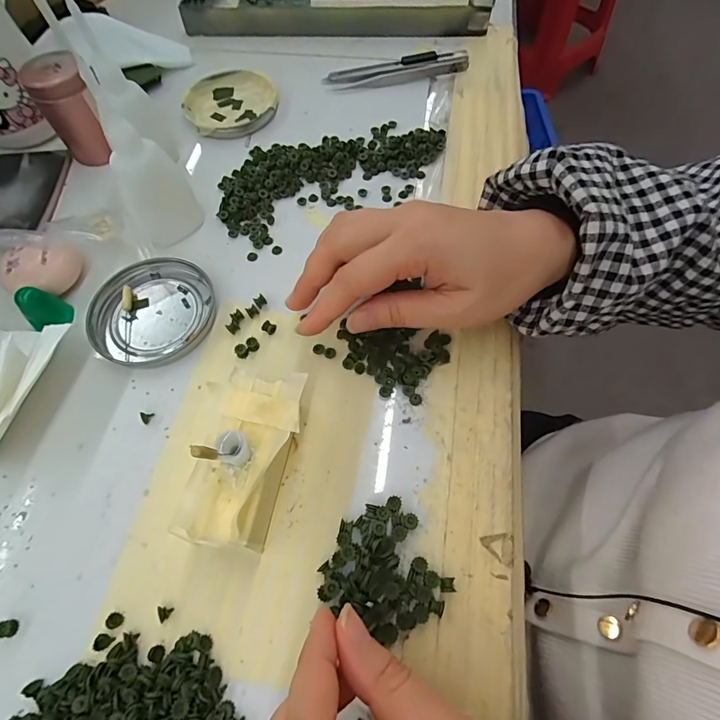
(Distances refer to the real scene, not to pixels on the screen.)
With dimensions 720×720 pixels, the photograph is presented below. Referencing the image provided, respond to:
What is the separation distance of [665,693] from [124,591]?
0.791 feet

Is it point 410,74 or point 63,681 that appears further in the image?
point 410,74

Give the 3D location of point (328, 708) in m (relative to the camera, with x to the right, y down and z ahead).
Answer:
(-0.010, 0.110, 0.134)

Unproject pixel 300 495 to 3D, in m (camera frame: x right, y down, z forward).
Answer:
(-0.032, 0.072, 0.227)

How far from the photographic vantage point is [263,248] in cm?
30.3

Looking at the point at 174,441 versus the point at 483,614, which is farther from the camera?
the point at 174,441

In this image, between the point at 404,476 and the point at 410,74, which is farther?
the point at 410,74

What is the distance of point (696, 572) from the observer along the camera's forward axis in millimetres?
175

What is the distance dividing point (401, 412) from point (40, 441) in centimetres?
20.8

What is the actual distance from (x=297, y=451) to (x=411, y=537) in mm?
75

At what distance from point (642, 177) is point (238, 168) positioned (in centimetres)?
28.1

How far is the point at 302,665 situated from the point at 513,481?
13.6 centimetres

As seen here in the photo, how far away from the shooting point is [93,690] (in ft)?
0.605

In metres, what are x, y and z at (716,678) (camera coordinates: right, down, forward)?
(0.131, 0.117, 0.156)

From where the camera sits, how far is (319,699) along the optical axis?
13.5cm

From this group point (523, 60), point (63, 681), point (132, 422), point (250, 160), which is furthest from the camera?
point (523, 60)

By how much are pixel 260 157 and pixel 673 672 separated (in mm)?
394

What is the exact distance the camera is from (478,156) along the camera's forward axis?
1.093ft

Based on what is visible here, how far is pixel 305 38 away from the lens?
41.6cm

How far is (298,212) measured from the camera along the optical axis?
317 millimetres

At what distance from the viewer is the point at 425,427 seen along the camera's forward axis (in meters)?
0.242

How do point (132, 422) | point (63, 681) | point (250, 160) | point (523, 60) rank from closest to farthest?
point (63, 681)
point (132, 422)
point (250, 160)
point (523, 60)

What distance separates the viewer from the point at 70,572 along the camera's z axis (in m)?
0.214
